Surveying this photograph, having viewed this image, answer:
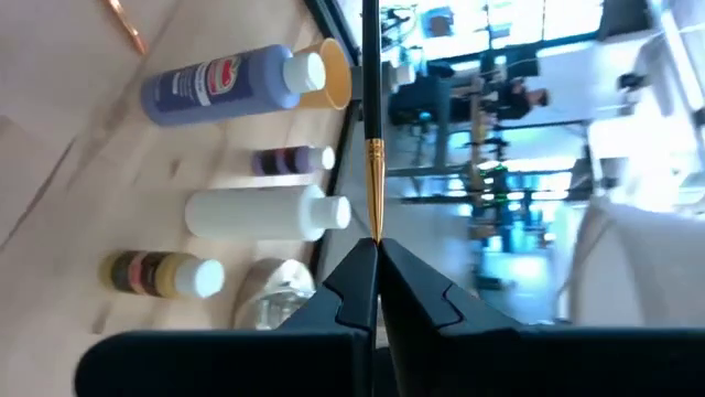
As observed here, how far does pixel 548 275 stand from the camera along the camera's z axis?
13.717ft

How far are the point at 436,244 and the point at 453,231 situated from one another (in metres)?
0.269

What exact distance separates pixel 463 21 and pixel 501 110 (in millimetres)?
1070

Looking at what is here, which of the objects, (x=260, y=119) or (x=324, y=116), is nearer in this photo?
(x=260, y=119)

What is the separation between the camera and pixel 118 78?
29.3 centimetres

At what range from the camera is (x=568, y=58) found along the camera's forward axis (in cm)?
384.0

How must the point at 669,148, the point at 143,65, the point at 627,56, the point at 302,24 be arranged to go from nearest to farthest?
the point at 143,65 → the point at 302,24 → the point at 669,148 → the point at 627,56

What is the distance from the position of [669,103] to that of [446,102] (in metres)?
2.160

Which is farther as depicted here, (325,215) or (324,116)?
(324,116)

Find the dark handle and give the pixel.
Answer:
(368, 77)

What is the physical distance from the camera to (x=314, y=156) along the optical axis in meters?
0.414

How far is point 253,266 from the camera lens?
44.3 cm

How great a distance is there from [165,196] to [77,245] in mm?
84

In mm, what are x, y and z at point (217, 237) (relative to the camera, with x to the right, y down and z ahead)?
(-131, 41, 352)

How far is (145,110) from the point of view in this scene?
31.2cm

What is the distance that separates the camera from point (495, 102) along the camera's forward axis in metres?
4.005

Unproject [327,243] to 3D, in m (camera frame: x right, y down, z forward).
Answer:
(-0.037, 0.075, 0.579)

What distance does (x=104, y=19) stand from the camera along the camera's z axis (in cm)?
28.4
